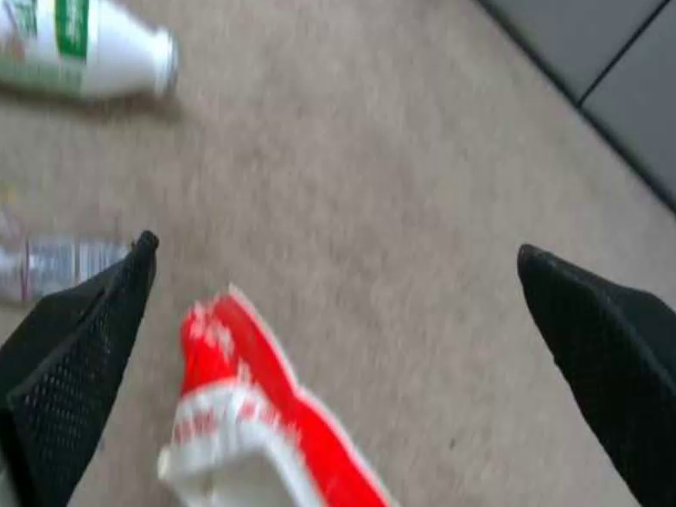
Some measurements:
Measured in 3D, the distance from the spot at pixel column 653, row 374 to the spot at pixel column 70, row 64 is 29.6 cm.
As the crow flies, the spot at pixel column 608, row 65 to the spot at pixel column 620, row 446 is 86.1 cm.
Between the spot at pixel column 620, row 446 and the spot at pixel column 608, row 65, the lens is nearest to the spot at pixel column 620, row 446.
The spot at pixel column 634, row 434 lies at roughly 8.3 cm from the camera.
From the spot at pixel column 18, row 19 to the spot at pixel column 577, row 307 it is 29.0 cm.
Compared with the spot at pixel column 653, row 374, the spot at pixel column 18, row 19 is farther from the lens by 14.9 cm.
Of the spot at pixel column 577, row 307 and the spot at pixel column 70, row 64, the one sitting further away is the spot at pixel column 70, row 64.
